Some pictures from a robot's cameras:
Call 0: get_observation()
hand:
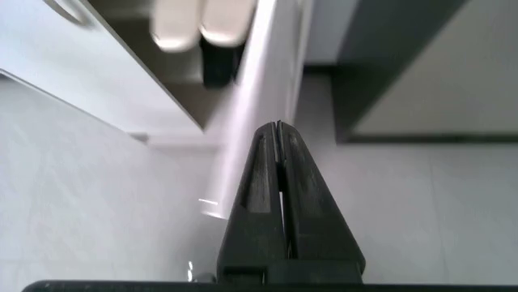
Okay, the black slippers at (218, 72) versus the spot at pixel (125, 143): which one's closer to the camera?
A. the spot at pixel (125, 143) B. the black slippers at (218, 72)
B
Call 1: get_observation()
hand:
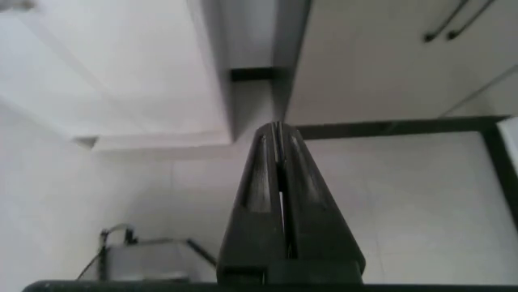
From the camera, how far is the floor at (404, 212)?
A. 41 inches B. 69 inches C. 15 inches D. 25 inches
A
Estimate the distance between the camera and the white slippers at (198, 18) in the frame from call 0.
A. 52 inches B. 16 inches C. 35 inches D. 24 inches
B
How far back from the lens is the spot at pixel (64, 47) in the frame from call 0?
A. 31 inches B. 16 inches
B
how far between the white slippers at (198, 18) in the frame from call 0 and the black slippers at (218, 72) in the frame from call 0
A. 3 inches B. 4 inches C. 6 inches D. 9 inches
D
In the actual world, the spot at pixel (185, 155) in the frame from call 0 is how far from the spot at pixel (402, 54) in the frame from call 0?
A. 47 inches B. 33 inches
B
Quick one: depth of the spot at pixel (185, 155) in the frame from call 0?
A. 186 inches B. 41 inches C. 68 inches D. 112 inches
B
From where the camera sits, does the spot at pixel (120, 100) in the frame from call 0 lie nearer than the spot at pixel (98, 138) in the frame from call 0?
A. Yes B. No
A
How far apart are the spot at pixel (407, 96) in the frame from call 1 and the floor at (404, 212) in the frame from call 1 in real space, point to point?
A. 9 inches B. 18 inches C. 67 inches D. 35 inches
B
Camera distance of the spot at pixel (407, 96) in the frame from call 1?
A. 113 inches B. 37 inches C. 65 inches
B
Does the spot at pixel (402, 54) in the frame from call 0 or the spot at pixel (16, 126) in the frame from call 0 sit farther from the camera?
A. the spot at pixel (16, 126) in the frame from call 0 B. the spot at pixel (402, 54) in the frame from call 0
A
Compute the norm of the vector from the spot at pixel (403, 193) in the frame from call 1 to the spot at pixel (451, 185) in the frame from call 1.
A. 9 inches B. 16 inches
A
